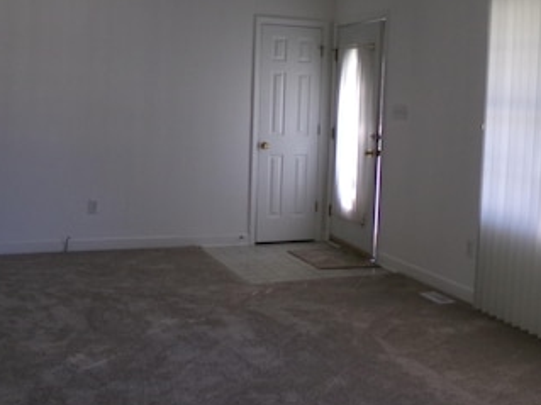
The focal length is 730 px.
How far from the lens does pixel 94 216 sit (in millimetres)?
6713

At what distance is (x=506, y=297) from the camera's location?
185 inches

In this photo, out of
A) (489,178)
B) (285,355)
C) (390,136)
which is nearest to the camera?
(285,355)

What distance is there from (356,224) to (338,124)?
1.03 metres

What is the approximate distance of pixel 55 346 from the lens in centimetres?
422

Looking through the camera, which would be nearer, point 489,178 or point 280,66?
point 489,178

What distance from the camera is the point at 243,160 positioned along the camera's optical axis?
23.2ft

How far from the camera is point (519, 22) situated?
4.50 m

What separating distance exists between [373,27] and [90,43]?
2526mm

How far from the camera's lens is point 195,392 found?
3.60 m

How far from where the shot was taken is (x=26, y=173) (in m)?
6.49

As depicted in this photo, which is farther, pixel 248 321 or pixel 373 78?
pixel 373 78

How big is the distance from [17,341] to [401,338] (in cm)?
222

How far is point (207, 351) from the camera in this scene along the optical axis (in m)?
4.14

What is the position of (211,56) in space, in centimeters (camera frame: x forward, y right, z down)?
(685, -55, -138)

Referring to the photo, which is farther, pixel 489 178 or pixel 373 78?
pixel 373 78

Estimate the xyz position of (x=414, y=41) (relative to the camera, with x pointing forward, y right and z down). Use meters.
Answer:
(5.77, 1.18, -1.31)

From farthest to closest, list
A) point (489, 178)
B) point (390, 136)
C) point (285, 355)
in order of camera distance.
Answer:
point (390, 136) > point (489, 178) > point (285, 355)

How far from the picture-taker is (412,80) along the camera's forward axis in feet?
19.1

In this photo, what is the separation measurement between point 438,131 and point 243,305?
1989mm

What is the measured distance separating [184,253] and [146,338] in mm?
2331

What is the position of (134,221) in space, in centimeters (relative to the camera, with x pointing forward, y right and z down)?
(684, -124, 16)

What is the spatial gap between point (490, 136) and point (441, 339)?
1.42 metres
